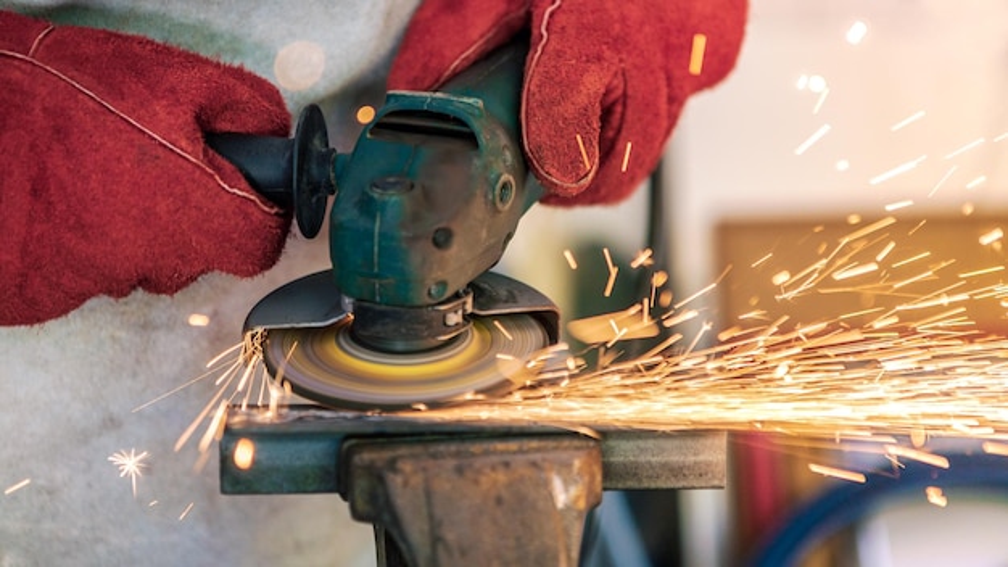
Distance, the surface at <240, 195> to the grinding disc near <401, 372>? [cm] Digits only. 9.9
Guess how far the grinder handle near <287, 166> is from the lens. [cm] Digits only. 64.1
What depth does the camera see the grinding disc near <401, 372> at? [cm] Digits only. 61.0
Do you think the grinder vent slot near <422, 128> or the surface at <200, 469> is closer to the camera? grinder vent slot near <422, 128>
Tell me if the surface at <409, 211> is nearer to the camera than 100 centimeters. (yes/no) Yes.
